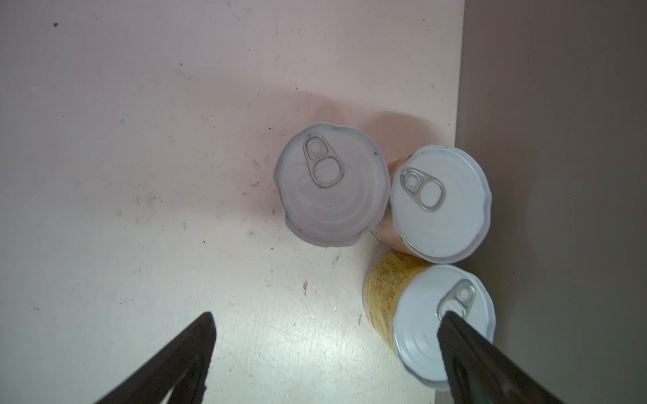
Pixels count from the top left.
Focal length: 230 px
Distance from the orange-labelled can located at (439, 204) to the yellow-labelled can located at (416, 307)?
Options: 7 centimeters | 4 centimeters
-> 7 centimeters
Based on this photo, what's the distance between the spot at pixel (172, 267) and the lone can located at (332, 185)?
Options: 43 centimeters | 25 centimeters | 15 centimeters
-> 15 centimeters
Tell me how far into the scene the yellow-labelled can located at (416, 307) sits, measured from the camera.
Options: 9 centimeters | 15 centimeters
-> 15 centimeters
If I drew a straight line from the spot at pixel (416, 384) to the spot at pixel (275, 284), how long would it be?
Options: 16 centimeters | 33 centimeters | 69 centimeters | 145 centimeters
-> 16 centimeters
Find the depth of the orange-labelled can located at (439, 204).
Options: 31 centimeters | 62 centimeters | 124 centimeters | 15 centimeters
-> 15 centimeters
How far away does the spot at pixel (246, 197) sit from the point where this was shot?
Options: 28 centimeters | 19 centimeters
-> 19 centimeters
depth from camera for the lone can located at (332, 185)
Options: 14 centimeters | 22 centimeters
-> 14 centimeters
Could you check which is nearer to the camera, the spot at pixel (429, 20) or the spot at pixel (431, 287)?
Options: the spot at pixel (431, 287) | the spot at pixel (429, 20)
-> the spot at pixel (431, 287)
